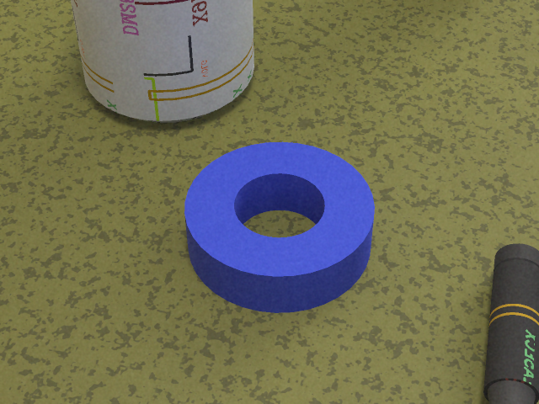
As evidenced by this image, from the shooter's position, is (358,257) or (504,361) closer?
(504,361)

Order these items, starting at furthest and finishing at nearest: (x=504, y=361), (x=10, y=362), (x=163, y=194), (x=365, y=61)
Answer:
(x=365, y=61) → (x=163, y=194) → (x=10, y=362) → (x=504, y=361)

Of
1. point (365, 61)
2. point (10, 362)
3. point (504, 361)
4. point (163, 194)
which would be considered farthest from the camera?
point (365, 61)

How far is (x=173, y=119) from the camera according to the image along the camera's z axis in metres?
0.385

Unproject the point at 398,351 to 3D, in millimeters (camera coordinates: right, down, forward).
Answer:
(42, 49, 310)

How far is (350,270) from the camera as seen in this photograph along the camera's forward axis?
1.057 feet

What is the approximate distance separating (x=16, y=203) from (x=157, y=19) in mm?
88

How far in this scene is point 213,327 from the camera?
318mm

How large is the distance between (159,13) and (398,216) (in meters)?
0.117

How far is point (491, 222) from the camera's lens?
0.352 metres

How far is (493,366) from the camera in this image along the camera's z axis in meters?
0.289

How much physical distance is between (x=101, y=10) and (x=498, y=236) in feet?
0.558

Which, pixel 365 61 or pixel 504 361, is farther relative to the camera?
pixel 365 61

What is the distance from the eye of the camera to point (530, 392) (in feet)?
0.929

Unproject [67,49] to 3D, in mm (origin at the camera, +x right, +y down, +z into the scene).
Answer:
(-92, -70, 432)

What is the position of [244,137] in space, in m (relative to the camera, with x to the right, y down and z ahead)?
(-0.010, -0.026, 0.387)

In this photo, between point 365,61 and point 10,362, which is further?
point 365,61

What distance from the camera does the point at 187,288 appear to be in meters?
0.330

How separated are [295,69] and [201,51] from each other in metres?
0.065

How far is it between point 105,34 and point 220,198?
0.269 ft

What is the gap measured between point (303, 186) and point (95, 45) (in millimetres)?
101

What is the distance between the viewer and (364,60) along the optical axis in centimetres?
42.4

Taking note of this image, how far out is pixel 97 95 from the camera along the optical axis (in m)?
0.392
